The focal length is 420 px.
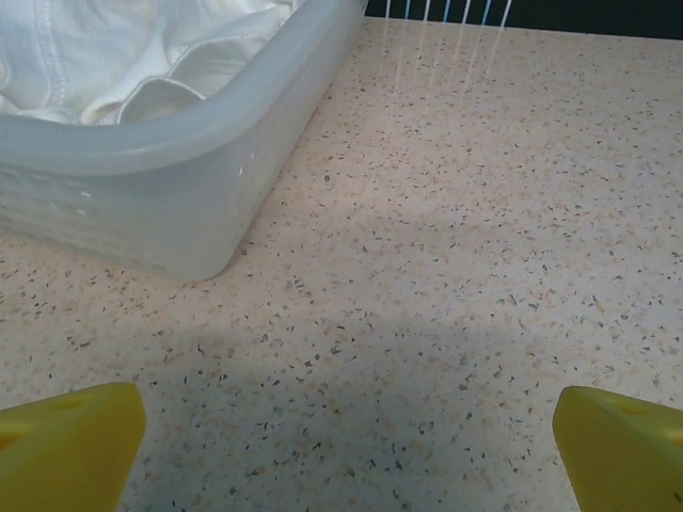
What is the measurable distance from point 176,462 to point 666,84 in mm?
423

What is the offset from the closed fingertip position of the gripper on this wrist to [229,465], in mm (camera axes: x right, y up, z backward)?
(-40, -39, -51)

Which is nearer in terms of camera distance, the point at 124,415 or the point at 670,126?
the point at 124,415

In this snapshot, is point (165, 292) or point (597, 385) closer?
point (597, 385)

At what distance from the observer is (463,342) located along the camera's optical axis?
0.18 m

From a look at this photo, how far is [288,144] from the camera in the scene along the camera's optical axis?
0.23 metres

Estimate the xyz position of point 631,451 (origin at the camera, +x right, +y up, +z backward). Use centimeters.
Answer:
(4.9, -3.3, -7.0)

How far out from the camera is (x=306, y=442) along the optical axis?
15.0 cm

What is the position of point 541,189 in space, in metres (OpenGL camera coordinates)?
(0.118, 0.039, -0.243)

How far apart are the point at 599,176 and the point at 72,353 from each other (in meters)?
0.29

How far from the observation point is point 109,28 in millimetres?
176

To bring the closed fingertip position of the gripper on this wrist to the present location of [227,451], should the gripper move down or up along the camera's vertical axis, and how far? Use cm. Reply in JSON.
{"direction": "down", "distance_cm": 3.6}

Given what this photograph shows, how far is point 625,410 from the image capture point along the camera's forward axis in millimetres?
76

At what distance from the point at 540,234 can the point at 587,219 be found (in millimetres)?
33

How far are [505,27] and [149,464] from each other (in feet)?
1.46

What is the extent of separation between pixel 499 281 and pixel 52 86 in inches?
7.92

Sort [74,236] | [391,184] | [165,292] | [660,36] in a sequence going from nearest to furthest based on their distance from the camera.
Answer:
[74,236] → [165,292] → [391,184] → [660,36]

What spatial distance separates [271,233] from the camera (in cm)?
21.4

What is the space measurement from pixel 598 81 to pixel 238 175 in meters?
0.33

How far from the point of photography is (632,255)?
212mm

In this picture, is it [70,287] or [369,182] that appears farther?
[369,182]

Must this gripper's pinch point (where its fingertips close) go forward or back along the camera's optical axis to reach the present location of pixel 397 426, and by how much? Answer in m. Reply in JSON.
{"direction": "forward", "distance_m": 0.061}

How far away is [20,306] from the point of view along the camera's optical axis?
0.18m

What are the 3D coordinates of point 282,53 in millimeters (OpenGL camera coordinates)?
(-18, 60, -122)

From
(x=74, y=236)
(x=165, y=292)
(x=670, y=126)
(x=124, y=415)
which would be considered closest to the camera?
(x=124, y=415)

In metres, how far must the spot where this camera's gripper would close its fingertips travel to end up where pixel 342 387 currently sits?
0.07

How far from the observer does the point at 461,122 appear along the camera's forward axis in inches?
11.24
